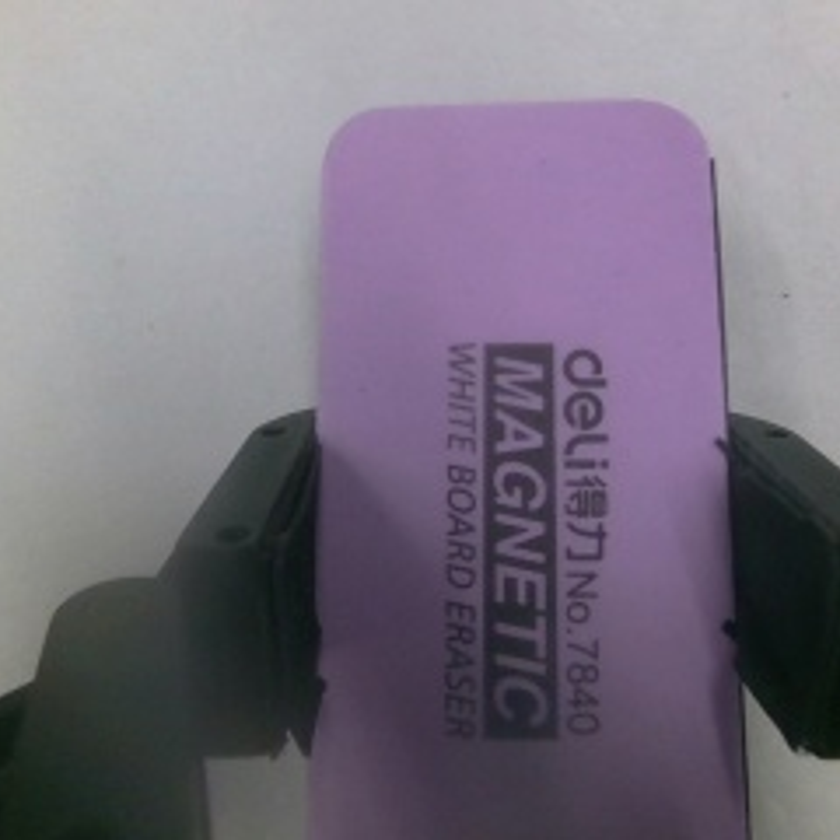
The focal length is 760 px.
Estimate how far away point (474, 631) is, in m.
0.078
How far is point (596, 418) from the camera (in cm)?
8.0
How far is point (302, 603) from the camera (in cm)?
7.5
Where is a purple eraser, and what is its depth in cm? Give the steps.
Pixel: (533, 715)
Endpoints: (323, 470), (722, 470)
Apparent span = 722 - 323 = 399 px
Physical span: about 4.2 cm
Depth = focal length * physical span / apparent span = 760 * 4.2 / 399 = 8.0 cm
